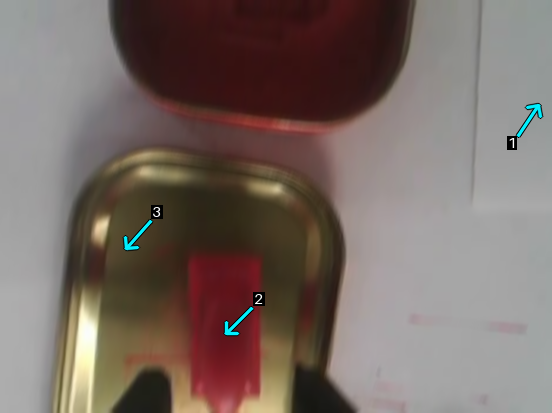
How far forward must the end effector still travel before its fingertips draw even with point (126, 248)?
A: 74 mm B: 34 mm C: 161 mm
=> A
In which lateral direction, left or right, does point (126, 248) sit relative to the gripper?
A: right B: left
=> B
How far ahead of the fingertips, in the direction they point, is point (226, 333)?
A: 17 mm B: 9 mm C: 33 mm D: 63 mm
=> C
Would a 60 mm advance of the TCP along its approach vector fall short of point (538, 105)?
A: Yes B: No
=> A
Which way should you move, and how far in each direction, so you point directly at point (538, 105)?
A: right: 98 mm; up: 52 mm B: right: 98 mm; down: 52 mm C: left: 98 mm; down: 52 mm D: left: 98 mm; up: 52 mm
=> A
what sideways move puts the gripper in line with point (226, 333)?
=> Left: 1 mm
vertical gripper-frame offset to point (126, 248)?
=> Up: 9 mm
